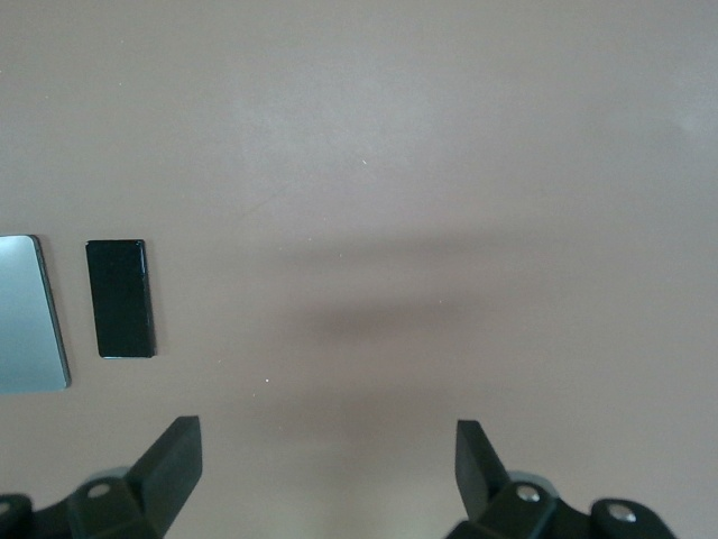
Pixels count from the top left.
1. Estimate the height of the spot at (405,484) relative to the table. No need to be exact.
0 millimeters
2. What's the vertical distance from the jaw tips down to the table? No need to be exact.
399 millimeters
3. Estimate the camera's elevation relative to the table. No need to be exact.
547 millimeters
